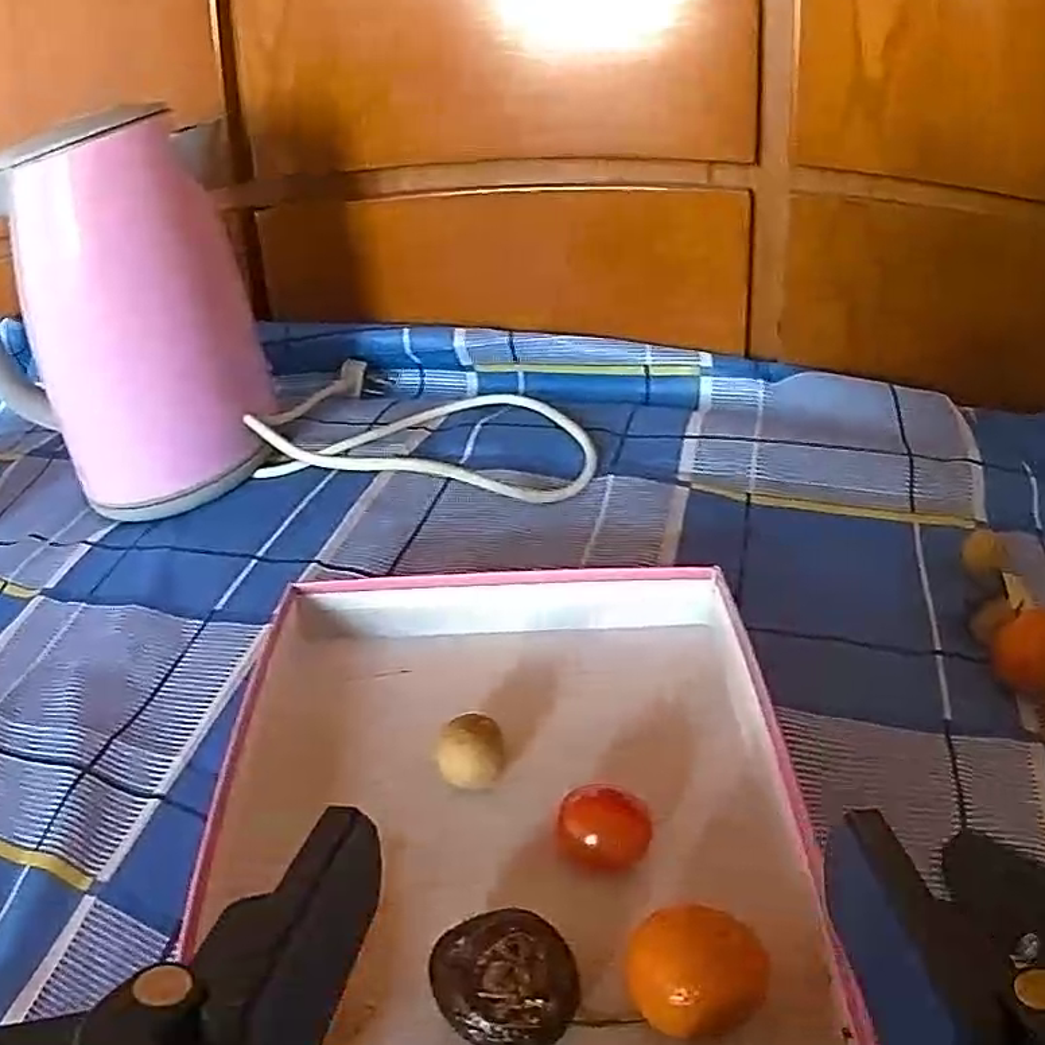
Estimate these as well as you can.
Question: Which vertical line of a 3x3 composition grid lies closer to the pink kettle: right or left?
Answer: left

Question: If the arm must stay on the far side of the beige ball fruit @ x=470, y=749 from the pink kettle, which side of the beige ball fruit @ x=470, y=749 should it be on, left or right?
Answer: right

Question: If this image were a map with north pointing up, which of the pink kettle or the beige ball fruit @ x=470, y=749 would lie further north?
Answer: the pink kettle

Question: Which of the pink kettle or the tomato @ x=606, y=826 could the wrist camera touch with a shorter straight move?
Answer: the tomato

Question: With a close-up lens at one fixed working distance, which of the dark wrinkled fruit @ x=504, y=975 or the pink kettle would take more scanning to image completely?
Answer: the pink kettle

